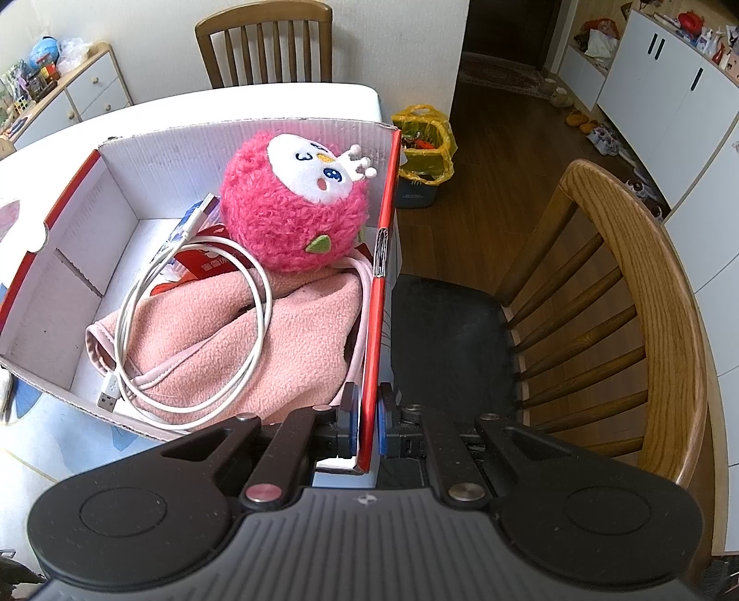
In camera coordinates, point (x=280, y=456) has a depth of 6.8 centimeters.
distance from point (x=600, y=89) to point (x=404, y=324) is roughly 222.4 centimeters
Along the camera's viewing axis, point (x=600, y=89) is 151.8 centimeters out.
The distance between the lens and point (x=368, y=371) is 12.3 centimeters.
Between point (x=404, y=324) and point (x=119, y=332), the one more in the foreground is point (x=119, y=332).
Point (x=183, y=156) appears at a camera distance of 24.0 centimeters.
